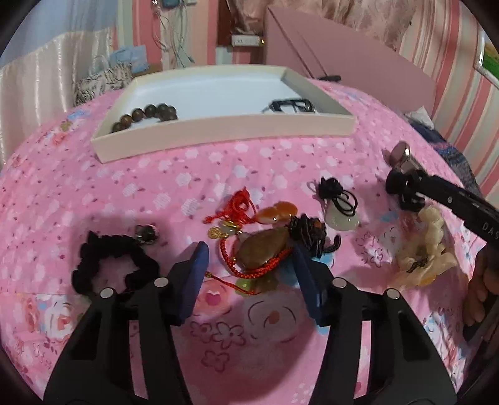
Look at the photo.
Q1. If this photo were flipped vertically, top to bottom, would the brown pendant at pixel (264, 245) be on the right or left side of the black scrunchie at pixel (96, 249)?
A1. right

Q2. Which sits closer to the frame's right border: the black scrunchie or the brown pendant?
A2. the brown pendant

